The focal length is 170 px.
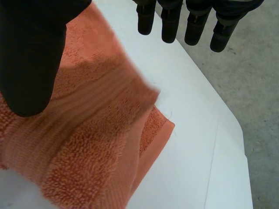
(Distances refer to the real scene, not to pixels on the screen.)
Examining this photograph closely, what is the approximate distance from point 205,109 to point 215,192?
0.19 m

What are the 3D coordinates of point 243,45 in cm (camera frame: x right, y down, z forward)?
(31.1, -16.9, 50.1)

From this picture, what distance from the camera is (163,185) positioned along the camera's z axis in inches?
7.59

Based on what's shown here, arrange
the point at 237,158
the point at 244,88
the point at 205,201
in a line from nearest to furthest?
the point at 205,201
the point at 237,158
the point at 244,88

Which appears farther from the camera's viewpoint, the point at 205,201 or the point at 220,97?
the point at 220,97

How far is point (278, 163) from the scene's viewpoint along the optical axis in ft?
1.91

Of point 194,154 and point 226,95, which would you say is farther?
point 226,95

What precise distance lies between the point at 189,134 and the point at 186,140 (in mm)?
21

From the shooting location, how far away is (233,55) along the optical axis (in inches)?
20.49

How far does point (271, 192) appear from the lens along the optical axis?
63.1 cm

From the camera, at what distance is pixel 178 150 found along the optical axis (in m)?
0.24

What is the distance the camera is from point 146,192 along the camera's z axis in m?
0.17

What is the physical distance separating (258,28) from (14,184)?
0.61m

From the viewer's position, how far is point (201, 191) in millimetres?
235

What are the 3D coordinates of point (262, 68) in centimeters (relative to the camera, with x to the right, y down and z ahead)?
(36.7, -10.1, 50.2)

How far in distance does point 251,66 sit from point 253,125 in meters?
0.20

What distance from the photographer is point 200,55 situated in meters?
0.56

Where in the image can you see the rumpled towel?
(87, 143)
